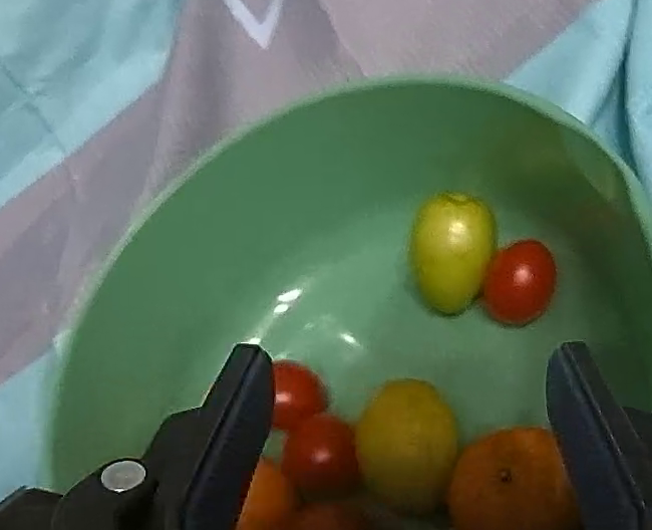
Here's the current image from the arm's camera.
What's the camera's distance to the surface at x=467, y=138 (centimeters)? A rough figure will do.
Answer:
Somewhere near 21 centimeters.
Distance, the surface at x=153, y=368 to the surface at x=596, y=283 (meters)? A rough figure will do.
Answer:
Somewhere around 0.18 meters.
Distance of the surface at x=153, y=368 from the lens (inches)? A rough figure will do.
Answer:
I'd say 10 inches.
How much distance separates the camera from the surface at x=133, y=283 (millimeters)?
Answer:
Close to 242 millimeters.
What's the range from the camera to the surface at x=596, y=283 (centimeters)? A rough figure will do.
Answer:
It's roughly 20 centimeters from the lens.
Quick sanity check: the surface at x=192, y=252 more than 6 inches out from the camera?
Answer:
yes
